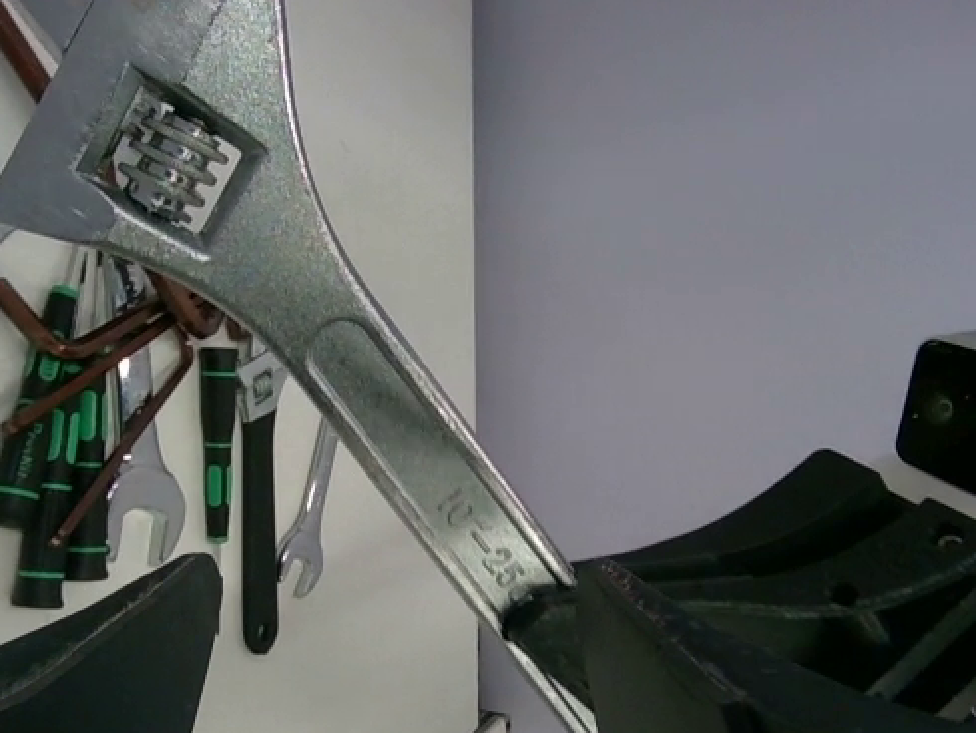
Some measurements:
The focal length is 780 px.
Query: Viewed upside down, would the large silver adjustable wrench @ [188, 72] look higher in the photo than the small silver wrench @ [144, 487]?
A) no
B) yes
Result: A)
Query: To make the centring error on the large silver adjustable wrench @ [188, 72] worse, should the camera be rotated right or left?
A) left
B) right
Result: B)
